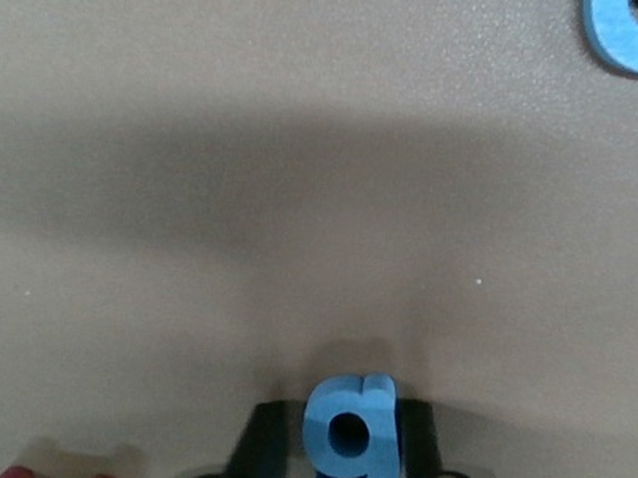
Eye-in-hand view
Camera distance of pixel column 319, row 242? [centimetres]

14.8 cm.

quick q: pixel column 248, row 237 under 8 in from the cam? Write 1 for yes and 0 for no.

1

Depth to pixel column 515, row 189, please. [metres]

0.138 m.

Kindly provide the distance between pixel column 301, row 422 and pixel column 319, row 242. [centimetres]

4.7 cm.

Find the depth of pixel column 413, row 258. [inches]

5.7 in.

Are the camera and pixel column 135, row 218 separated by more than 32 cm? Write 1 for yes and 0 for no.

0

